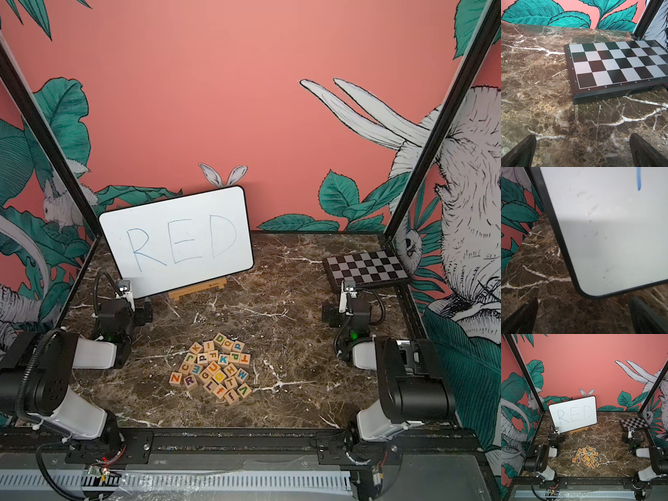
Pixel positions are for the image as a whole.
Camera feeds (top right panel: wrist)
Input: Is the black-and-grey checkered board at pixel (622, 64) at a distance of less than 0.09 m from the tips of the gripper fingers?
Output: No.
